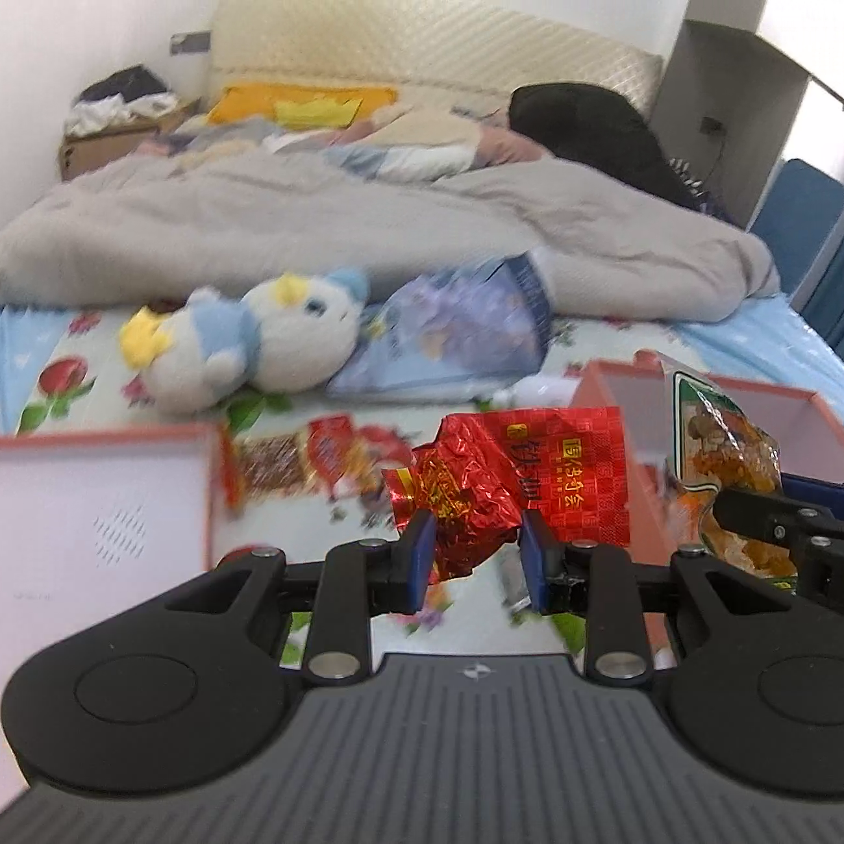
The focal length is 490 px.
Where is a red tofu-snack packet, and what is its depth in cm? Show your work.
Location: (557, 461)
Edges: (394, 507), (625, 464)
Span in the image = sqrt((625 - 394)^2 + (507 - 464)^2) = 235 px
Physical span ≈ 8.3 cm
Depth = focal length * physical span / span in the image = 490 * 8.3 / 235 = 17.3 cm
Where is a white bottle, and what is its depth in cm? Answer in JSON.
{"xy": [535, 391], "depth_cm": 49.9}
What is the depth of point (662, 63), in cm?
162.9
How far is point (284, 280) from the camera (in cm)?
44.3
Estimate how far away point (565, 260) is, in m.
0.71
